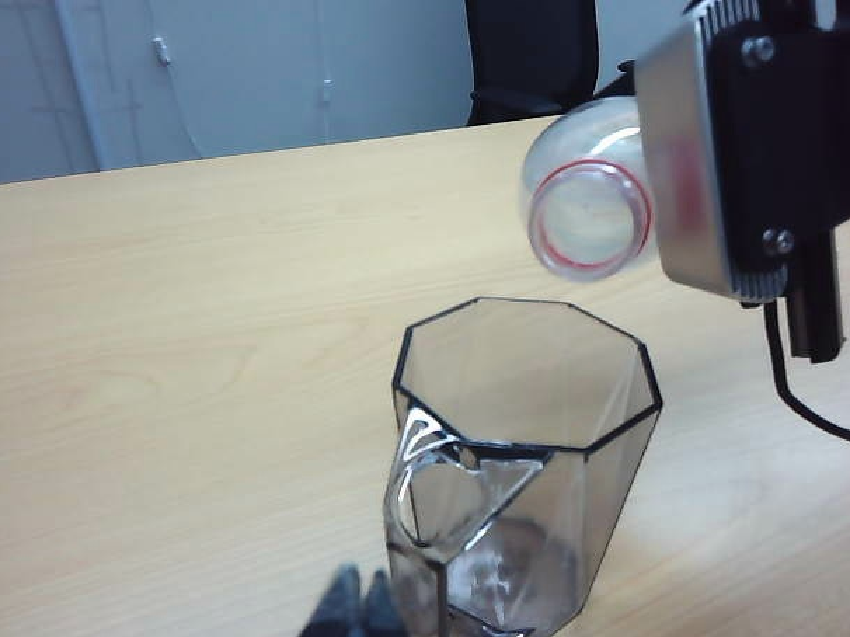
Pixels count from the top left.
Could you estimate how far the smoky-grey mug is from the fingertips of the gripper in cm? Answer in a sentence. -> The distance separating the smoky-grey mug from the fingertips is 7.4 centimetres.
